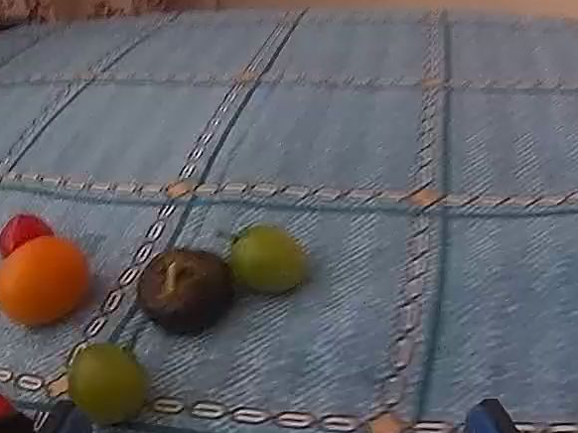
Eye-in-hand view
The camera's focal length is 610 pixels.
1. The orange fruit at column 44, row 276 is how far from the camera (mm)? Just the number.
243
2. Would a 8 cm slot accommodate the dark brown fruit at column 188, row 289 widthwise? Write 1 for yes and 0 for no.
1
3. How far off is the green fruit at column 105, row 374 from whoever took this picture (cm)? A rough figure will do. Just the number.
20
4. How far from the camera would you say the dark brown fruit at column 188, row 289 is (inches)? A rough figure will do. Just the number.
9
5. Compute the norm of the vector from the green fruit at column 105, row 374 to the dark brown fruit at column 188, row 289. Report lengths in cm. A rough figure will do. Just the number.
5
